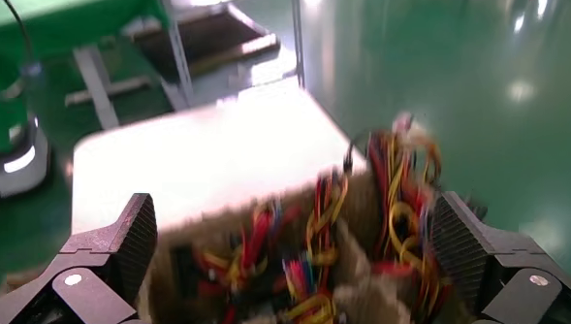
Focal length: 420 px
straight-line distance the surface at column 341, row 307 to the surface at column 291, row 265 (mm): 64
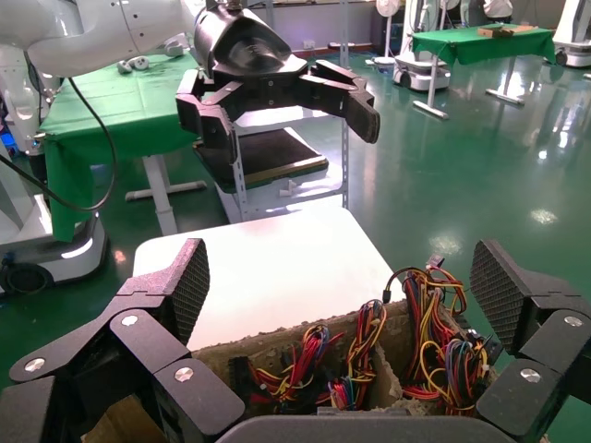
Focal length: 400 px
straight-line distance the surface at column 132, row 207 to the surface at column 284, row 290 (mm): 1883
